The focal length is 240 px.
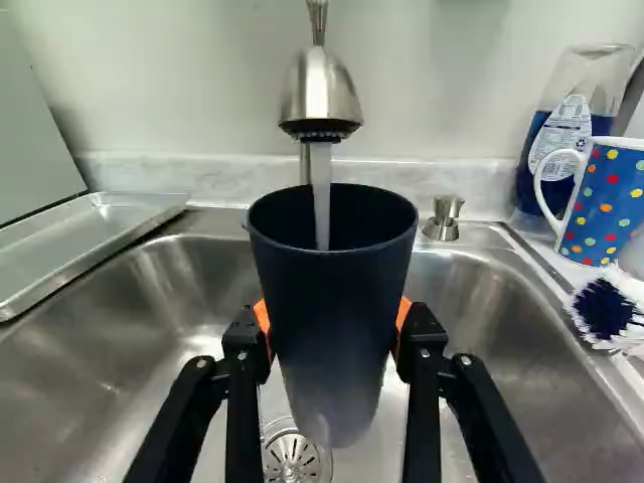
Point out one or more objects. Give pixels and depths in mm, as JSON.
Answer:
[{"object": "round drain", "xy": [292, 459], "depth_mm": 309}, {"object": "faucet", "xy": [320, 97], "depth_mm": 126}, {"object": "soap pump", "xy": [444, 217], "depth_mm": 348}, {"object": "blue mug", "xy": [604, 206], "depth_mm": 259}, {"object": "bottle", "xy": [594, 97], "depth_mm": 275}, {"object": "shallow metal tray", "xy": [92, 235], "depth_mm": 366}]

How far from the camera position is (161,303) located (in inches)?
15.10

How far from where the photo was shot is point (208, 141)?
0.45 metres

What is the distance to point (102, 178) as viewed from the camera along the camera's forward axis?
19.34 inches

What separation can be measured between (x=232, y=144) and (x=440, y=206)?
1.251 ft

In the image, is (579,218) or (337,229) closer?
(337,229)

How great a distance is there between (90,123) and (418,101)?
0.62 m

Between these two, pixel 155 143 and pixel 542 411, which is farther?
pixel 155 143

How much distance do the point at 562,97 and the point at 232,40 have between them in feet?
1.58

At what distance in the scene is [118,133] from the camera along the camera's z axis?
1.530ft

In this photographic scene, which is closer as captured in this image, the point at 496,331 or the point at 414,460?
the point at 414,460

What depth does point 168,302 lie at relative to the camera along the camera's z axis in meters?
0.39

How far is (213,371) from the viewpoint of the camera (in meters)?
0.12

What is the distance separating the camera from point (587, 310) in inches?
8.37

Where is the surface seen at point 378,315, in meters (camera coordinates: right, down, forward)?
(0.020, 0.027, 0.101)

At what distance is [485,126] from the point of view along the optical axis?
381mm

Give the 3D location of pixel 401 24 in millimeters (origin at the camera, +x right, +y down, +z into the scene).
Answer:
(99, -320, 331)

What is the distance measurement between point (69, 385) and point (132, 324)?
0.09m
